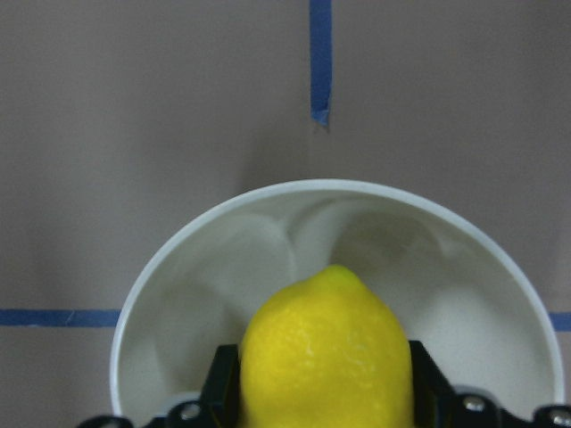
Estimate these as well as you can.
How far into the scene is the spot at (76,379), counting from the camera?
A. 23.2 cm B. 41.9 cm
A
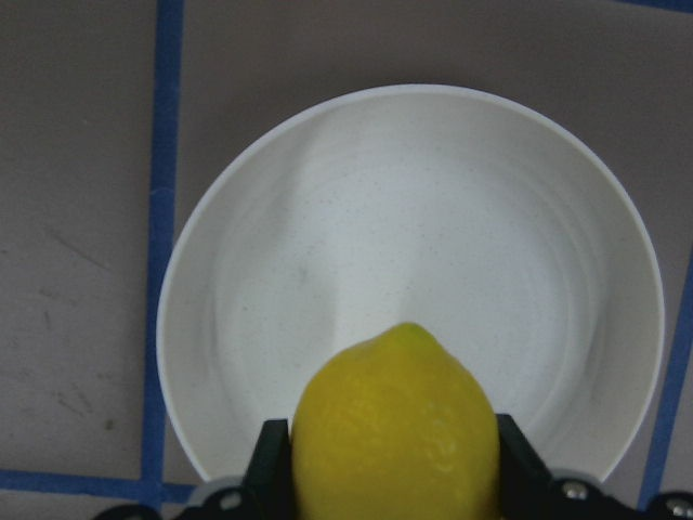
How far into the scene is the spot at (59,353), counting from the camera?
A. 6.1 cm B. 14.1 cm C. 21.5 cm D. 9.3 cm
C
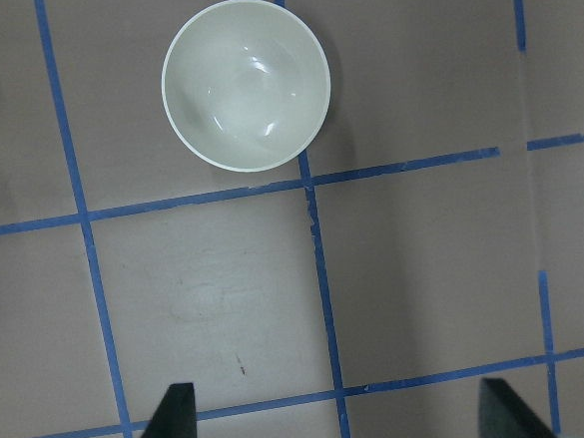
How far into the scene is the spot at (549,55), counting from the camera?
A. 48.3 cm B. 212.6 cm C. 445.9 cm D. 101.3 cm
A
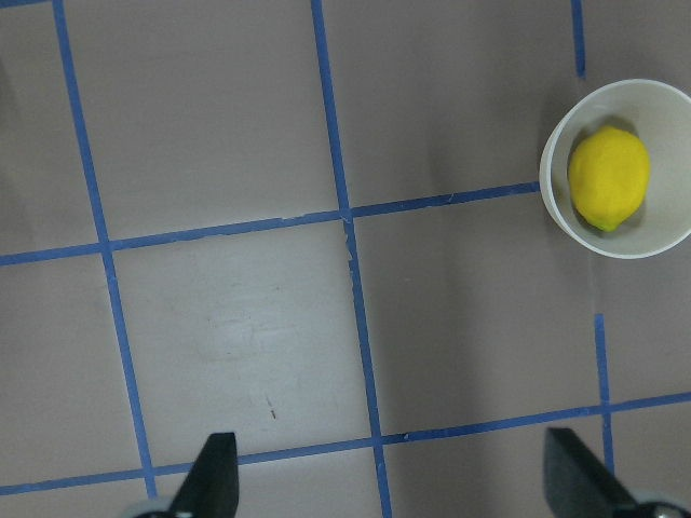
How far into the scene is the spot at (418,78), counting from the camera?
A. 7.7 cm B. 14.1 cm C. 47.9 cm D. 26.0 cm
C
